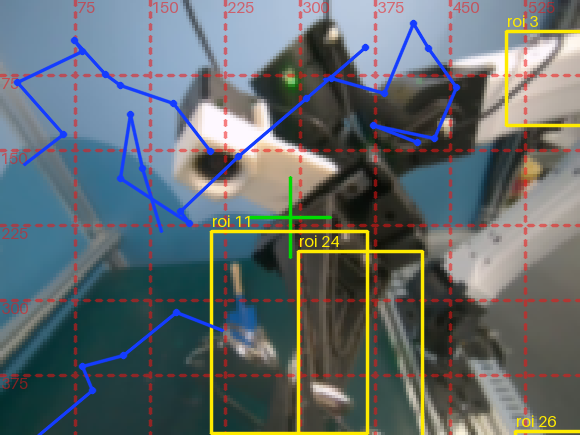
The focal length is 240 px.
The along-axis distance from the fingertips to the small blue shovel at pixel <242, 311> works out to 33 cm.
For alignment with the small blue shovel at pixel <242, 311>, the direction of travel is left.
